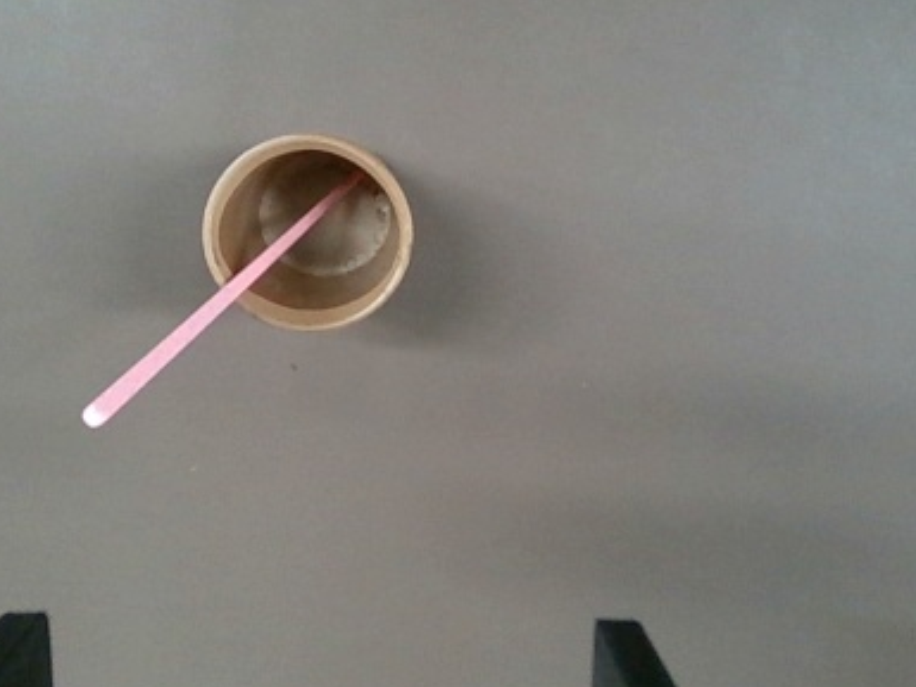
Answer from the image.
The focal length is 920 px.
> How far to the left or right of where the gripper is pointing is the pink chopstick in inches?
left 2.3
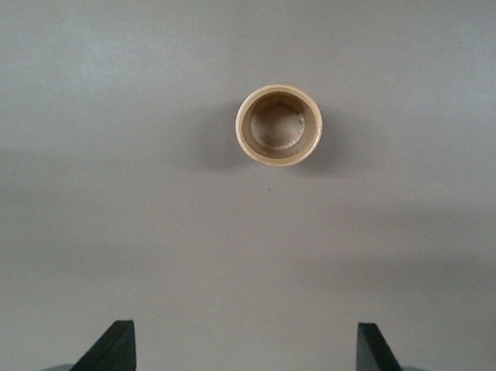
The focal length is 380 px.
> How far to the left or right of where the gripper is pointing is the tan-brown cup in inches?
right 0.7
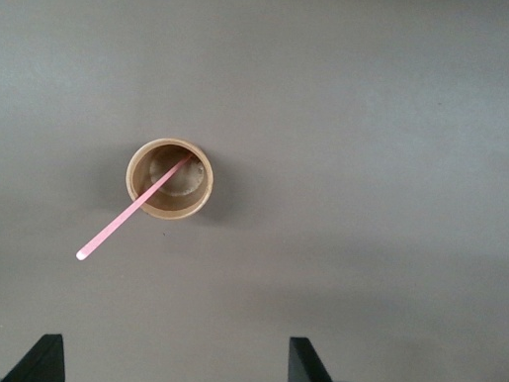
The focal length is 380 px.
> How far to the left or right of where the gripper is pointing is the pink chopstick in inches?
left 2.2
